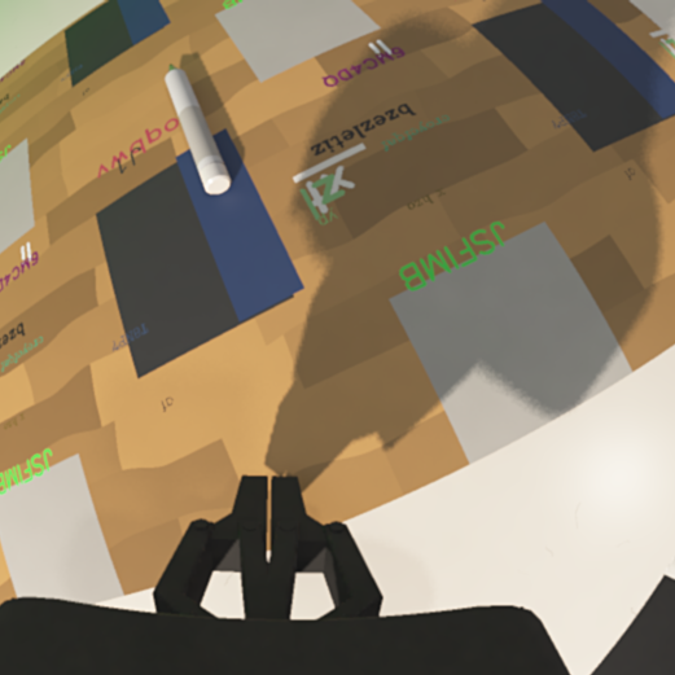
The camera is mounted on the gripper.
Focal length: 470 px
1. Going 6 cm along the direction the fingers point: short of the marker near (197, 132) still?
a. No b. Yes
b
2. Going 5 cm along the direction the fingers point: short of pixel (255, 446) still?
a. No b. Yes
a
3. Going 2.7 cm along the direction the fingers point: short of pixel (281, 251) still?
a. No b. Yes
b
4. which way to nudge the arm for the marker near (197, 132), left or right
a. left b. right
a
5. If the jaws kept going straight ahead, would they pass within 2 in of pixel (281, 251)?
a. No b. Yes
a
